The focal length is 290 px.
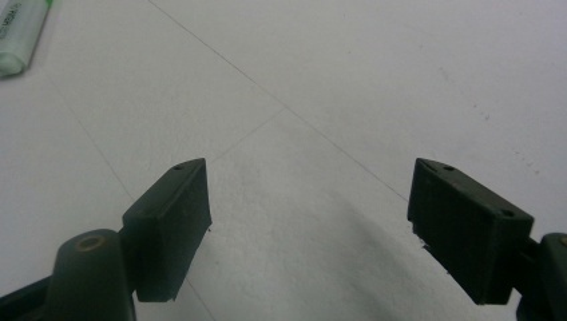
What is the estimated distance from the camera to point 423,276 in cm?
11.7

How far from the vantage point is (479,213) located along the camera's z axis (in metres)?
0.07

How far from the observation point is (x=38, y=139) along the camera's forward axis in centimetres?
16.1

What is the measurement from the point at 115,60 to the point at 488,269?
22.5cm

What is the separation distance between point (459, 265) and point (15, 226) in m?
0.18

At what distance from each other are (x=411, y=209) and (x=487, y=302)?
1.31 inches

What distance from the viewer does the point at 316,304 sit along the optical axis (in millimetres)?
113

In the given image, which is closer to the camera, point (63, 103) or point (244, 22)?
point (63, 103)

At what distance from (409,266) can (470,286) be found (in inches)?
1.86

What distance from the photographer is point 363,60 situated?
0.18 m

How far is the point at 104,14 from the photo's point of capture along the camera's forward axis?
8.85 inches

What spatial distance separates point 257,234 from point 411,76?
13.1cm

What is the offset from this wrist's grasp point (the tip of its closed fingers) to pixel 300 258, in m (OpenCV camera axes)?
(-0.001, 0.033, 0.010)

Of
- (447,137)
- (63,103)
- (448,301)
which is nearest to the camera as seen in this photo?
(448,301)

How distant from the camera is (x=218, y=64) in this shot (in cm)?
18.7

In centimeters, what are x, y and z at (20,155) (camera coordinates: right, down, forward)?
(-14.1, -0.3, 15.6)

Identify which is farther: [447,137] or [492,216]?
[447,137]

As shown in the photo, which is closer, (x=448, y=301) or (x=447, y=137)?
(x=448, y=301)

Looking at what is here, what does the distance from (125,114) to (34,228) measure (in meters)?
0.07

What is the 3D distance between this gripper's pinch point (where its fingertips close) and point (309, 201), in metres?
0.03

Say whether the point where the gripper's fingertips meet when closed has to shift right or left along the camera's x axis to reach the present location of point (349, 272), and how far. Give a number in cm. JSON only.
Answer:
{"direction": "right", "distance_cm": 1.9}

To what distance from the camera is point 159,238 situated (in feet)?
0.21

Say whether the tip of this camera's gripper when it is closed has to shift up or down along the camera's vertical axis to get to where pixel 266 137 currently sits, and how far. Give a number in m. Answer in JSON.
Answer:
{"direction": "up", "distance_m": 0.021}

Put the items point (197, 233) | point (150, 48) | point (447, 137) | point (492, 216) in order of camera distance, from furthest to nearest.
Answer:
point (150, 48), point (447, 137), point (197, 233), point (492, 216)

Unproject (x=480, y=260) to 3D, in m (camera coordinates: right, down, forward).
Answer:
(0.048, 0.024, 0.069)

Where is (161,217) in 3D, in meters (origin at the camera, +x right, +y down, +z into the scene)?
(-0.027, 0.013, 0.065)

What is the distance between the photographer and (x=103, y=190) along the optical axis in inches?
5.61
